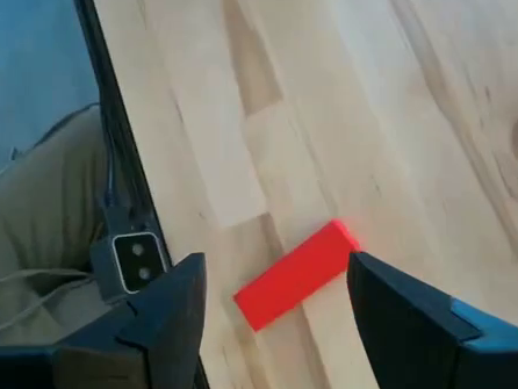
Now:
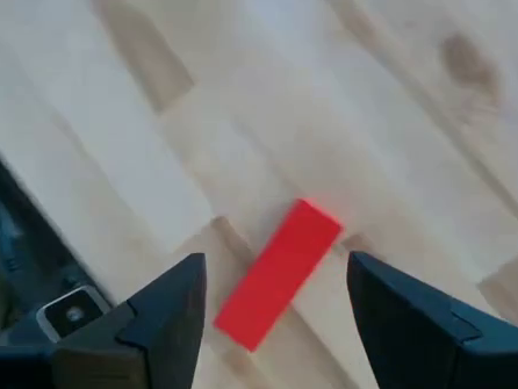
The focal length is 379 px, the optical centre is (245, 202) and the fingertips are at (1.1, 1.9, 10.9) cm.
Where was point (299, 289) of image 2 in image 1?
[311, 295]
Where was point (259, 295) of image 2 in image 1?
[275, 286]
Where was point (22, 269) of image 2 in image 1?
[115, 205]
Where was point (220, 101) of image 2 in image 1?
[297, 120]
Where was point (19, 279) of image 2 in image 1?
[110, 211]
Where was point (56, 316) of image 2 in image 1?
[123, 248]
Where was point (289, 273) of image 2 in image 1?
[304, 277]
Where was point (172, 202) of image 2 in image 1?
[236, 190]
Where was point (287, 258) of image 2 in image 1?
[306, 264]
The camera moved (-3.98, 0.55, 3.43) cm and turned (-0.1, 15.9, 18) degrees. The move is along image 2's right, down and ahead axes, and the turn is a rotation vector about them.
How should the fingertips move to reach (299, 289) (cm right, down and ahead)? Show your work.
Same point in image 1: (311, 295)
Lens distortion: small
Corrected for the turn = (311, 295) rotated by (0.1, -15.9, -18) degrees = (232, 284)
Parallax in x = 232 - 299 = -67 px
Pixels from centre = 232 - 245 = -13 px
Depth = (focal length * move right - pixels from centre * move ahead) / parallax = (379 * (-3.98) - (-13) * 3.43) / (-67) = (-1508.42 - (-44.59)) / (-67) = -1463.83 / (-67) = 21.8 cm
Right of the camera = (x - centre x) * depth / focal length = (299 - 245) * 21.8 / 379 = 3.1 cm
Down from the camera = (y - centre y) * depth / focal length = (289 - 202) * 21.8 / 379 = 5.0 cm
Offset = (right, down, depth) - fingertips = (3.1, 5.0, 21.8) - (1.1, 1.9, 10.9) = (2.0, 3.1, 10.9) cm
Between the fingers? no
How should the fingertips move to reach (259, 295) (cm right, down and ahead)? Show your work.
Same point in image 1: (275, 286)
Lens distortion: small
Corrected for the turn = (275, 286) rotated by (0.1, -15.9, -18) degrees = (195, 289)
Parallax in x = 195 - 259 = -64 px
Pixels from centre = 195 - 245 = -50 px
Depth = (focal length * move right - pixels from centre * move ahead) / parallax = (379 * (-3.98) - (-50) * 3.43) / (-64) = (-1508.42 - (-171.5)) / (-64) = -1336.92 / (-64) = 20.9 cm
Right of the camera = (x - centre x) * depth / focal length = (259 - 245) * 20.9 / 379 = 0.8 cm
Down from the camera = (y - centre y) * depth / focal length = (295 - 202) * 20.9 / 379 = 5.1 cm
Offset = (right, down, depth) - fingertips = (0.8, 5.1, 20.9) - (1.1, 1.9, 10.9) = (-0.3, 3.2, 10.0) cm
Between the fingers? no
